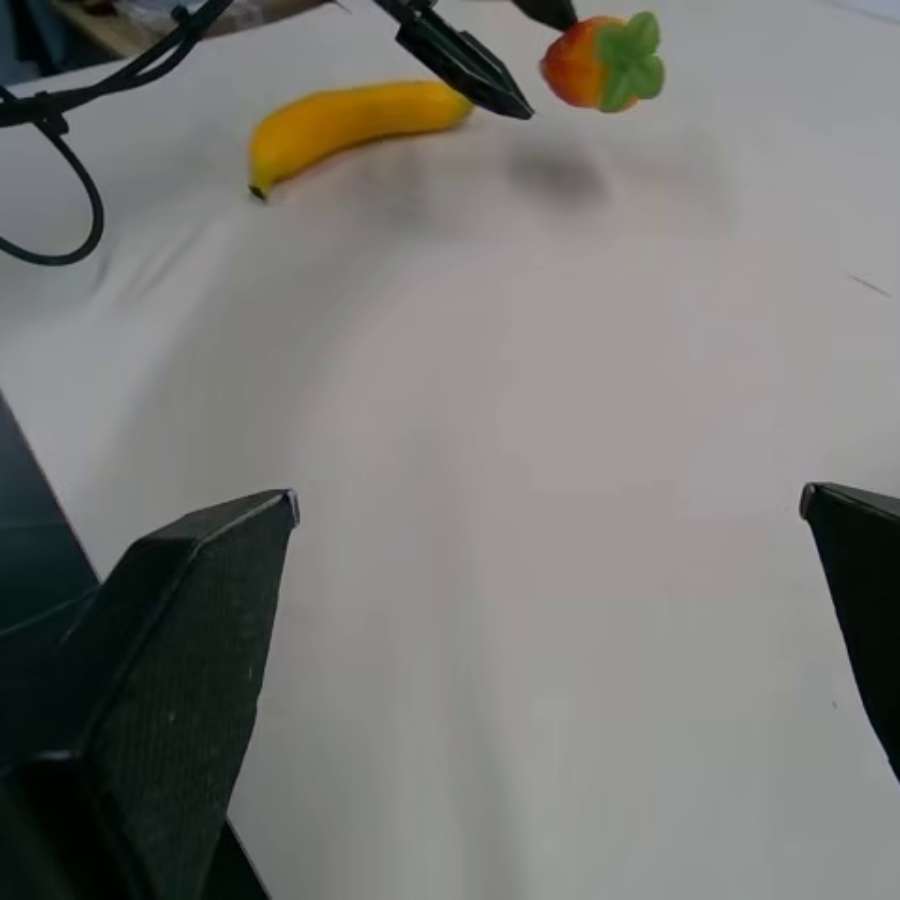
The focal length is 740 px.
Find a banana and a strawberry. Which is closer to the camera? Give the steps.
Banana: pixel (327, 122), depth: about 45.7 cm
Strawberry: pixel (600, 66), depth: about 39.4 cm
Compare the depths: 39.4 < 45.7
Closer: strawberry
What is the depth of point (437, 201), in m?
0.46
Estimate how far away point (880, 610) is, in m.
0.08
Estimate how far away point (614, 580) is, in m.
0.27
